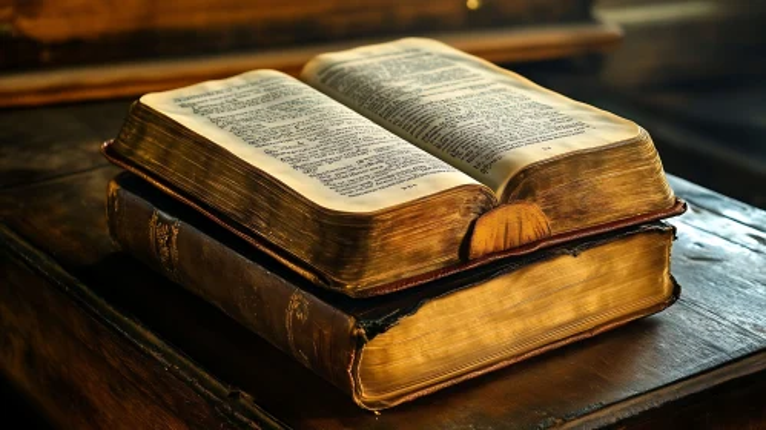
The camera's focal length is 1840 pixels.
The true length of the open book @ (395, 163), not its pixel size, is 29.6 cm.
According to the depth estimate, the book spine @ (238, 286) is 95.9 cm from the camera.
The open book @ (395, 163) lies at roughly 94.7 cm from the camera.
